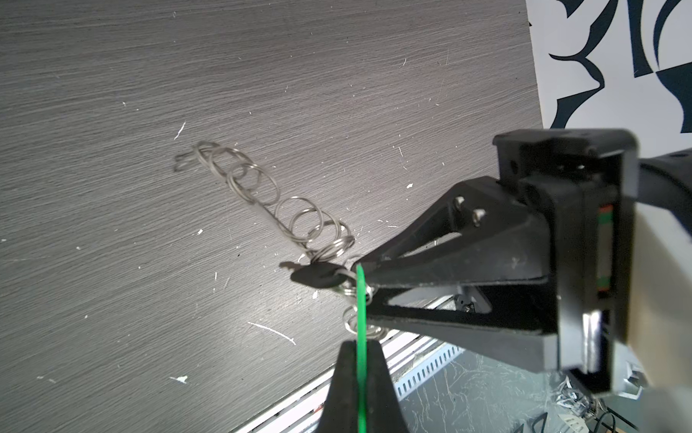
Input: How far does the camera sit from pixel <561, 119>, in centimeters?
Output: Approx. 57.1 cm.
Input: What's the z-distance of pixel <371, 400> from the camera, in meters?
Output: Approx. 0.064 m.
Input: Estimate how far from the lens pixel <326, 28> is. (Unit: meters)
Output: Approx. 0.367 m.
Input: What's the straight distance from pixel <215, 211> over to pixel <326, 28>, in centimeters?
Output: Approx. 28.4 cm.
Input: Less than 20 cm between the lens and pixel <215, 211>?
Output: No.
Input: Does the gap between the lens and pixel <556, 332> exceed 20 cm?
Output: No.
